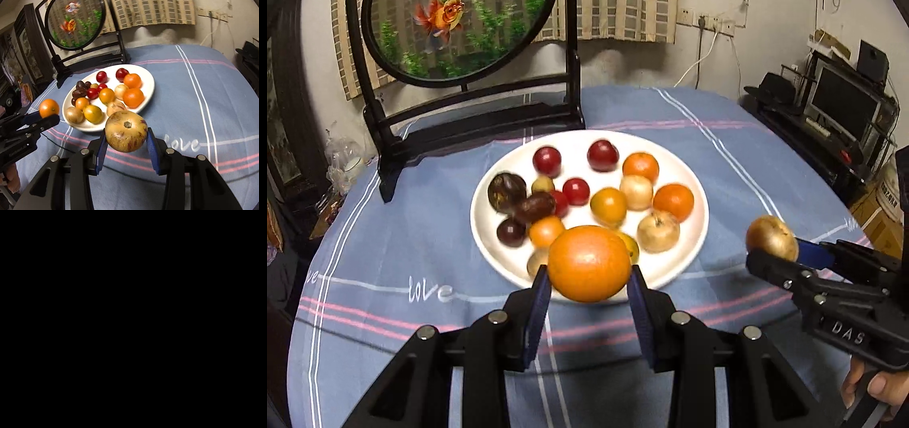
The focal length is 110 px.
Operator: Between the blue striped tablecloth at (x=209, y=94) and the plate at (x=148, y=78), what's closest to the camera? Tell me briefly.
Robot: The blue striped tablecloth, I think.
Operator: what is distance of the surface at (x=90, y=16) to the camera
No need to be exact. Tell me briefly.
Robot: 0.28 metres, roughly.
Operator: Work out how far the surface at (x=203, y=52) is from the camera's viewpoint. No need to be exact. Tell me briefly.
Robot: I'd say 0.33 metres.
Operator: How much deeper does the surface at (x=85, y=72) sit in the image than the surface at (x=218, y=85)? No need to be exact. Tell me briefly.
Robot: That's about 0.26 metres.
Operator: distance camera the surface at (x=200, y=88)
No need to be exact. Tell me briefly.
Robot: Depth: 0.22 metres.
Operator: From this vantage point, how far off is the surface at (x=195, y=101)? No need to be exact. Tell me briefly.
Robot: About 0.21 metres from the camera.
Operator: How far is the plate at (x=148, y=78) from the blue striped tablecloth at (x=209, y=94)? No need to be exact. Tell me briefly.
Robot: It comes to 0.16 metres.
